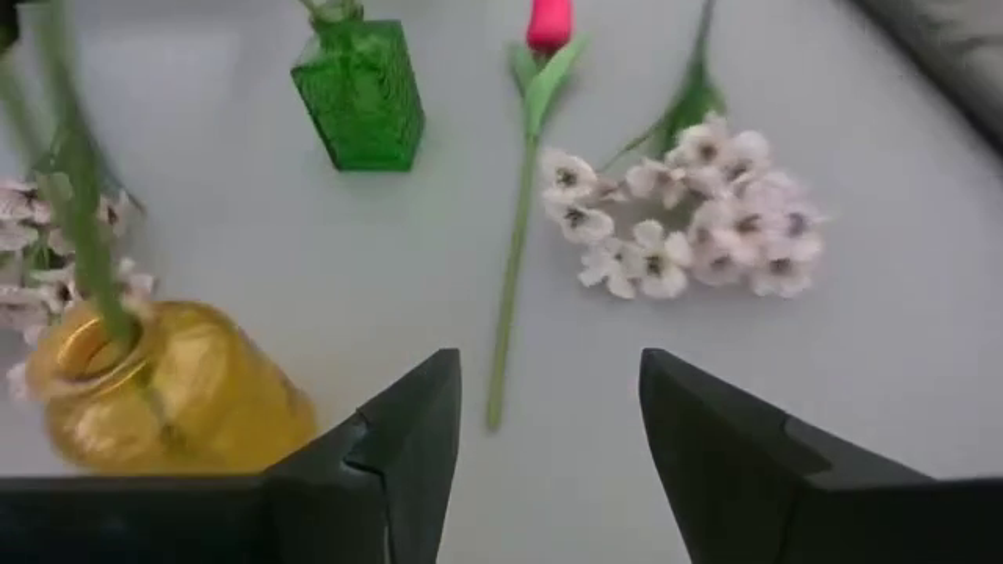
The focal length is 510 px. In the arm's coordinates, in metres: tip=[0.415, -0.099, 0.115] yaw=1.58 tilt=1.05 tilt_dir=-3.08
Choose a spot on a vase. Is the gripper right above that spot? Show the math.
Vase: pixel (353, 75)
Spot straight below the gripper: (557, 517)
Error right in the picture ≈ -0.095 m
Error up in the picture ≈ 0.203 m
Picture right, in the arm's axes = (cos(yaw), sin(yaw)) = (cos(1.58), sin(1.58)) = (-0.009, 1.000)
Picture up, in the arm's axes = (-sin(yaw), cos(yaw)) = (-1.000, -0.009)
Move = error right · picture right + error up · picture up = -0.095 · (-0.009, 1.000) + 0.203 · (-1.000, -0.009) = (-0.202, -0.097) m
Target = tip + move = (0.415, -0.099) + (-0.202, -0.097) = (0.213, -0.196) m
Length of the move = √((-0.202)² + (-0.097)²) = 0.224 m
Lined up (within 0.02 m)? 0.224 ≥ 0.02, so no
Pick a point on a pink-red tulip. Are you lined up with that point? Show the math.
Pink-red tulip: pixel (552, 22)
Spot straight below the gripper: (557, 517)
Error right in the picture ≈ 0.018 m
Error up in the picture ≈ 0.318 m
Picture right, in the arm's axes = (cos(yaw), sin(yaw)) = (cos(1.58), sin(1.58)) = (-0.009, 1.000)
Picture up, in the arm's axes = (-sin(yaw), cos(yaw)) = (-1.000, -0.009)
Move = error right · picture right + error up · picture up = 0.018 · (-0.009, 1.000) + 0.318 · (-1.000, -0.009) = (-0.318, 0.015) m
Target = tip + move = (0.415, -0.099) + (-0.318, 0.015) = (0.097, -0.084) m
Length of the move = √((-0.318)² + 0.015²) = 0.318 m
Lined up (within 0.02 m)? 0.318 ≥ 0.02, so no
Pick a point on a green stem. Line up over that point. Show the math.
Green stem: pixel (506, 310)
Spot straight below the gripper: (557, 517)
Error right in the picture ≈ -0.019 m
Error up in the picture ≈ 0.097 m
Picture right, in the arm's axes = (cos(yaw), sin(yaw)) = (cos(1.58), sin(1.58)) = (-0.009, 1.000)
Picture up, in the arm's axes = (-sin(yaw), cos(yaw)) = (-1.000, -0.009)
Move = error right · picture right + error up · picture up = -0.019 · (-0.009, 1.000) + 0.097 · (-1.000, -0.009) = (-0.097, -0.020) m
Target = tip + move = (0.415, -0.099) + (-0.097, -0.020) = (0.318, -0.119) m
Length of the move = √((-0.097)² + (-0.020)²) = 0.099 m
Lined up to begin with (within 0.02 m)? 0.099 ≥ 0.02, so no
